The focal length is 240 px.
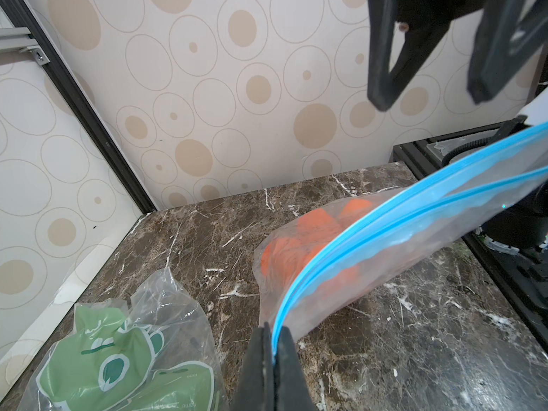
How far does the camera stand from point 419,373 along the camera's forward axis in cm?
25.1

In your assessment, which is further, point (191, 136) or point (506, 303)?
point (191, 136)

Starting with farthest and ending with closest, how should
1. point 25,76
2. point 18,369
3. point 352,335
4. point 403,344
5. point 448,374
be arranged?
point 25,76 → point 18,369 → point 352,335 → point 403,344 → point 448,374

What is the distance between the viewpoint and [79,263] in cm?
54.4

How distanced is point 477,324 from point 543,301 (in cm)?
7.0

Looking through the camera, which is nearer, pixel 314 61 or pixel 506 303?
pixel 506 303

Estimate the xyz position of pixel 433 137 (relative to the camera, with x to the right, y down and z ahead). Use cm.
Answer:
(38.2, -15.2, 57.0)

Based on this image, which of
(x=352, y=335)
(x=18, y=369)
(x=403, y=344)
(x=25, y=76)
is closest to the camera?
(x=403, y=344)

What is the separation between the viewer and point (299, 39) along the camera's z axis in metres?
0.482

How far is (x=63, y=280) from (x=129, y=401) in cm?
37.7

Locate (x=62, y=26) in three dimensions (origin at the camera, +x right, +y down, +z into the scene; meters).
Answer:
(-0.451, -0.358, 0.494)

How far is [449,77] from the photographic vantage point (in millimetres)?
504

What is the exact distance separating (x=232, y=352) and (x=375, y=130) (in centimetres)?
53.3

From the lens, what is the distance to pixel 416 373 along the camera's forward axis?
0.251m

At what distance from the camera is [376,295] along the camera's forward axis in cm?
32.4

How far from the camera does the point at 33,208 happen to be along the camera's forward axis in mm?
472

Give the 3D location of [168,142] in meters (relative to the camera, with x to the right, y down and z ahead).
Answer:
(-0.283, -0.159, 0.628)

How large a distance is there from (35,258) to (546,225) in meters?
0.811

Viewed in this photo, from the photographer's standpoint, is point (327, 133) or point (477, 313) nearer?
point (477, 313)

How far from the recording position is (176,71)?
0.530 metres

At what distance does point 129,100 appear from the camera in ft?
1.875

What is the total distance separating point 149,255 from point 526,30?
60.0 centimetres

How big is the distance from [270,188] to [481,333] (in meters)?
0.445
